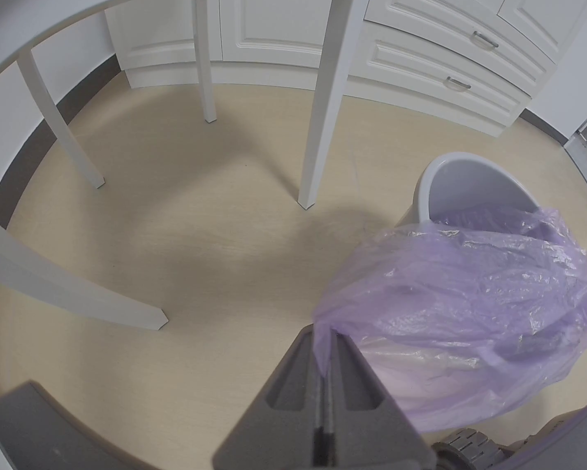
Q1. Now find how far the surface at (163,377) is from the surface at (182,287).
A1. Approximately 14.7 cm

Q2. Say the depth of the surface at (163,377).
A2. Approximately 26.9 cm

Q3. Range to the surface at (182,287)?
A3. Approximately 33.5 cm

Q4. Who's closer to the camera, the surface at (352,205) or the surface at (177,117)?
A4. The surface at (352,205)

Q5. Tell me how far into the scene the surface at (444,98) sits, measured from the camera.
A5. Approximately 56.9 cm

